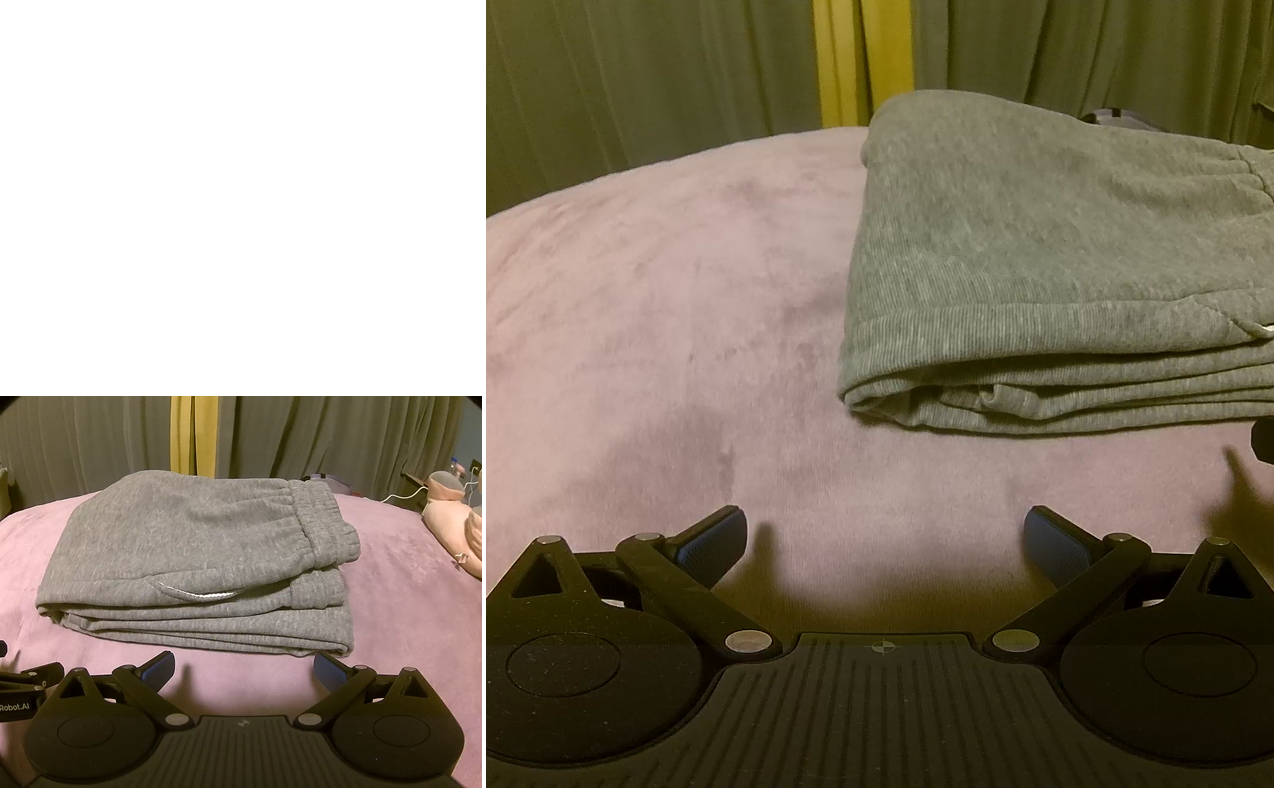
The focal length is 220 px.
Question: I want to know how far the soft mauve plush bed cover near (392, 613) is from the camera. I need it in centimetres. Spell it out.
Answer: twenty-two centimetres

Question: need distance the soft mauve plush bed cover near (392, 613) to the grey ribbed-knit sweatpants near (193, 552)
I need it in centimetres. Spell it out.
Answer: twenty-three centimetres

Question: Pick the nearer of the surface at (140, 693) and the grey ribbed-knit sweatpants near (193, 552).
Answer: the surface at (140, 693)

Question: Could you check if the surface at (318, 460) is closer to the camera than 160 centimetres? Answer yes or no.
Answer: yes

Question: Can you tell me whether the surface at (177, 582) or the surface at (101, 645) is closer to the camera?
Answer: the surface at (177, 582)

Question: How far back from the lens is the surface at (297, 746), in centimetres? Spell it out.
Answer: five centimetres

Question: Depth to the surface at (264, 632), please. I need it in centimetres. Spell it out.
Answer: seventeen centimetres

Question: Compute the depth of the surface at (372, 556) in camera coordinates. I need it in centimetres. Spell it out.
Answer: twenty-nine centimetres

